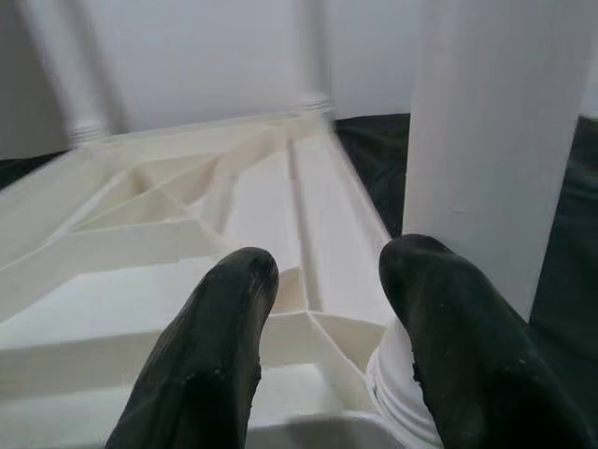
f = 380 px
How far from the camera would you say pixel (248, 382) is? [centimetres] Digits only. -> 6.8
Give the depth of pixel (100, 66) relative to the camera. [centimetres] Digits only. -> 52.9
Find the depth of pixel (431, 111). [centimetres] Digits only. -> 8.4
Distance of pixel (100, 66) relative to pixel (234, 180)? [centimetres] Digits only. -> 30.3
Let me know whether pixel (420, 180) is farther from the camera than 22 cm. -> No.
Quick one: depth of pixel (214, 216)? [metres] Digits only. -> 0.315
